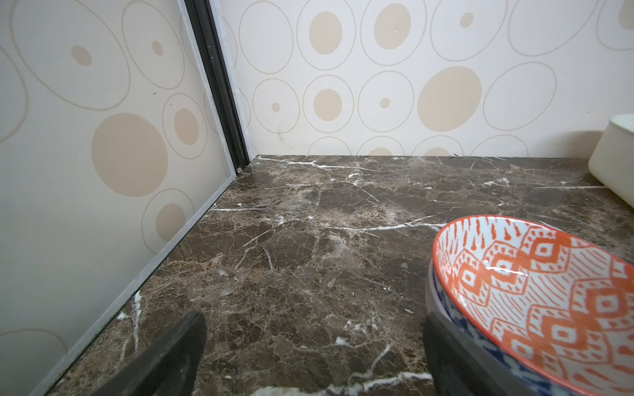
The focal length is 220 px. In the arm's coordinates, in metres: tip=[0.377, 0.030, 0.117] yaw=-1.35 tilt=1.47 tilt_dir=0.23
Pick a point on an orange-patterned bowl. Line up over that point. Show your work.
Orange-patterned bowl: pixel (542, 292)
Where the gripper would land: below the picture
Offset right in the picture ~ 0.169 m
Offset up in the picture ~ 0.050 m
Picture right, in the arm's axes = (cos(yaw), sin(yaw)) = (cos(-1.35), sin(-1.35)) = (0.219, -0.976)
Picture up, in the arm's axes = (-sin(yaw), cos(yaw)) = (0.976, 0.219)
Move = offset right * picture right + offset up * picture up = 0.169 * (0.219, -0.976) + 0.050 * (0.976, 0.219) = (0.086, -0.154) m
New position = tip + move = (0.377, 0.030) + (0.086, -0.154) = (0.463, -0.124) m
Distance to move = sqrt(0.086**2 + (-0.154)**2) = 0.176 m
Lined up already (within 0.02 m)? 0.176 >= 0.02, so no
